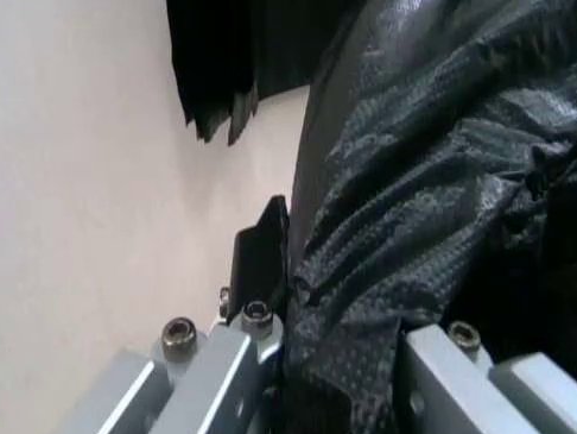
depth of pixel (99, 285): 32.2cm
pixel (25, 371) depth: 30.3cm
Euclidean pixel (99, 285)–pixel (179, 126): 12.6cm
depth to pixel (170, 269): 35.3cm
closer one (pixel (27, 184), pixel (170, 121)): pixel (27, 184)
